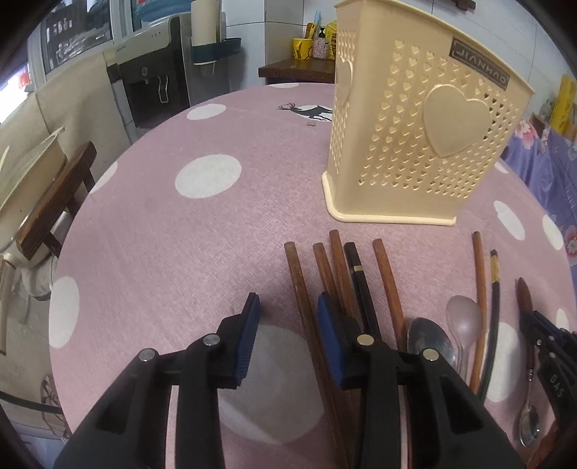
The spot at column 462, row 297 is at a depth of 12.9 cm.
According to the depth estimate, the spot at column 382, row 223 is 17.0 cm from the camera.
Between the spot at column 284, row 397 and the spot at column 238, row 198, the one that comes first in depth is the spot at column 284, row 397.
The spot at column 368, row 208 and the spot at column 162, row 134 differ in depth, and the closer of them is the spot at column 368, row 208.
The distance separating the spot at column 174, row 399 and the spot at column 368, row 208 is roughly 18.7 cm.
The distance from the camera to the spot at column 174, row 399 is 9.2 cm.
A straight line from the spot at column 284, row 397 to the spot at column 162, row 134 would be 35.6 cm long.
